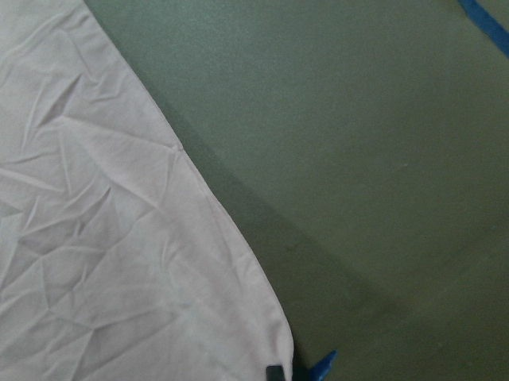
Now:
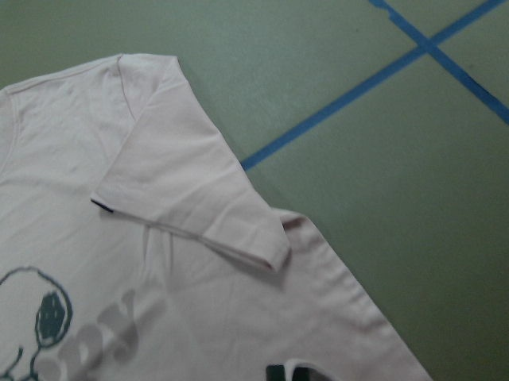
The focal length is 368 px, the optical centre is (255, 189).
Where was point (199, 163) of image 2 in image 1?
out of view
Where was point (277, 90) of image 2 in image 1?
out of view
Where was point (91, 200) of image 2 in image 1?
out of view
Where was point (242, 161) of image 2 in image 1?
out of view
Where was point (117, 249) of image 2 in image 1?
out of view
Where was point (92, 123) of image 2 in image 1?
out of view
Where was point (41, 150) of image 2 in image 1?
out of view
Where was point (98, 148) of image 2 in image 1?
out of view
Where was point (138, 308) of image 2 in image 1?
out of view
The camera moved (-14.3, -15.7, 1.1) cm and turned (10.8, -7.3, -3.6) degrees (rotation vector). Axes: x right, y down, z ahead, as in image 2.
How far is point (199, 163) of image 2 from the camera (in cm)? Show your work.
Match in image 1: out of view, so can't triangulate
Depth ≈ 31.0 cm
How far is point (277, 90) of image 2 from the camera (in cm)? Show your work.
Match in image 1: out of view, so can't triangulate
Depth ≈ 32.7 cm
